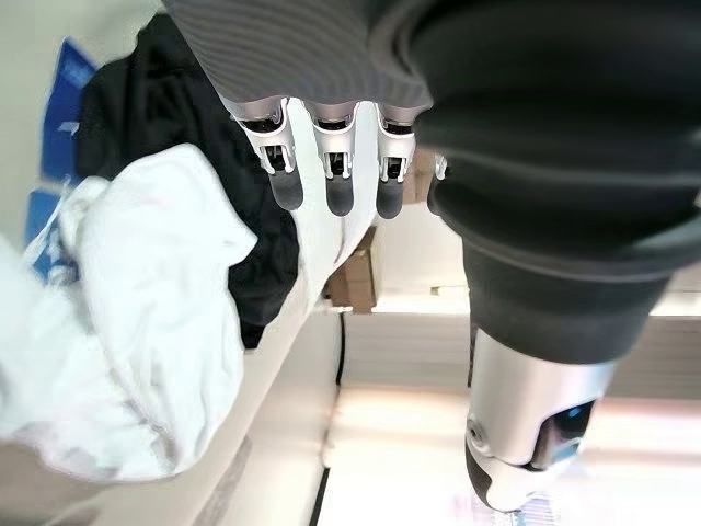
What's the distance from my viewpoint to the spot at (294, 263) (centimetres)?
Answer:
50.8 cm.
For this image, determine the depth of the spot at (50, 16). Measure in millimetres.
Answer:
240 mm.
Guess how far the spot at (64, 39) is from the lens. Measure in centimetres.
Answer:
25.0 cm.
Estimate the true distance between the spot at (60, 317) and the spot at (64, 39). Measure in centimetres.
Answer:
20.6 cm.
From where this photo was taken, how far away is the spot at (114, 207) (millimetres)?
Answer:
258 mm.
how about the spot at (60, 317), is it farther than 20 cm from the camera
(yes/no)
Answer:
Yes.
